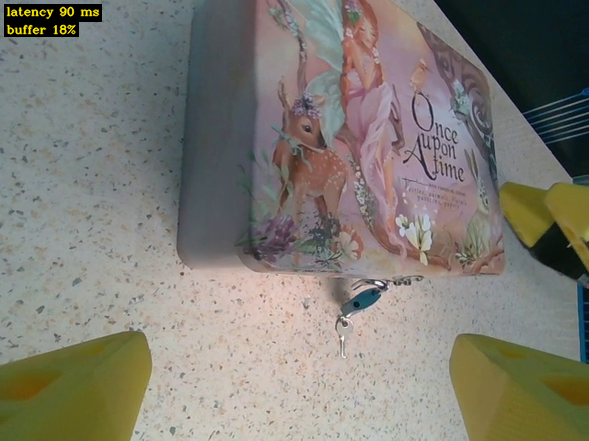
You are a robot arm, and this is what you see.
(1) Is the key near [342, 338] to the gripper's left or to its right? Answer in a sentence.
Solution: To center on the key near [342, 338], the arm must translate right.
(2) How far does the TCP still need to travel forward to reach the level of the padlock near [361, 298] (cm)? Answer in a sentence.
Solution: The forward distance from the fingertips along the gripper's axis to the padlock near [361, 298] is 14.3cm.
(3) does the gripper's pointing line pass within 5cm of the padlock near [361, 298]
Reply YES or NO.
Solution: NO
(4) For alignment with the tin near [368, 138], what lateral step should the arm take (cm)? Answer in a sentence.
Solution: Compared with the fingertips, the tin near [368, 138] sits off to the side by 3.8cm to the right.
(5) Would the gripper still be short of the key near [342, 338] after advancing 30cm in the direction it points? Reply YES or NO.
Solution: NO
